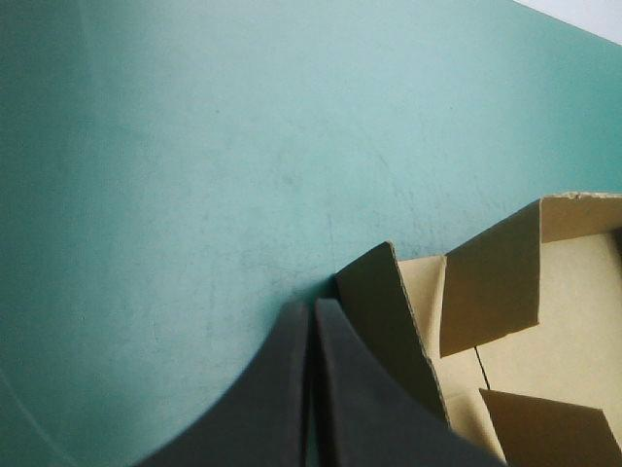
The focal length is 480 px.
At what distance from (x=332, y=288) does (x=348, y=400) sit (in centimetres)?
26.3

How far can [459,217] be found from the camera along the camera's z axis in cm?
41.0

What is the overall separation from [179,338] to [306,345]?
20.7 cm

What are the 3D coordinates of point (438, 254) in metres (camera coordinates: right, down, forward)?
(0.105, 0.036, 0.385)

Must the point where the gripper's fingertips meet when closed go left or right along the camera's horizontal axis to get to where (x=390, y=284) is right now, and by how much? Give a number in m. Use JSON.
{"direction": "right", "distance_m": 0.046}

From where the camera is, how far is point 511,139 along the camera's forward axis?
0.479 metres

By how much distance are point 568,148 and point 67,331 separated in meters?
0.493

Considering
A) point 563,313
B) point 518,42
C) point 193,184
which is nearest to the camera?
point 193,184

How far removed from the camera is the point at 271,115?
1.208 feet

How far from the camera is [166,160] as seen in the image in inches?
12.56

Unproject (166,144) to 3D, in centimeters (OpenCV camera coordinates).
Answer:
(-9.4, -4.4, 32.3)

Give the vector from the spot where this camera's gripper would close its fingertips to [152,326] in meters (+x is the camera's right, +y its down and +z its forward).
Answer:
(-0.091, 0.036, 0.158)

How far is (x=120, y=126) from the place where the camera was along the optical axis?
0.314 metres

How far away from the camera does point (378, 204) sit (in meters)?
0.380

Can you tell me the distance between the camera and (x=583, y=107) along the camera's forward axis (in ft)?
1.817

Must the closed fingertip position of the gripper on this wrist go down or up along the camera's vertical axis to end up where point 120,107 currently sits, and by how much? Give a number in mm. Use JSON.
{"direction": "up", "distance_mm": 99}

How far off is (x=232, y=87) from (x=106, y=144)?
0.104 m

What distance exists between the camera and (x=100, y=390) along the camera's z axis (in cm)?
25.6

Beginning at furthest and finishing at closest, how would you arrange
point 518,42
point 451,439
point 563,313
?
1. point 518,42
2. point 563,313
3. point 451,439

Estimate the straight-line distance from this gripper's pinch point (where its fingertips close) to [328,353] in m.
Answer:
0.031

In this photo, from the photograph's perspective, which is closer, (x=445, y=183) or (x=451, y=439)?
(x=451, y=439)

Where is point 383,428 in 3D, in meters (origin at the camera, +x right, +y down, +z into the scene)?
(0.010, 0.030, 0.067)

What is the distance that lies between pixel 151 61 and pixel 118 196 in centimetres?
10.6

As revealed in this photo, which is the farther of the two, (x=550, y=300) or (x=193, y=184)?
(x=550, y=300)

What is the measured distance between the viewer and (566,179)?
489 millimetres

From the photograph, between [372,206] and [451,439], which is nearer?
[451,439]

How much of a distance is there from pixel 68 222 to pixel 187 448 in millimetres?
251
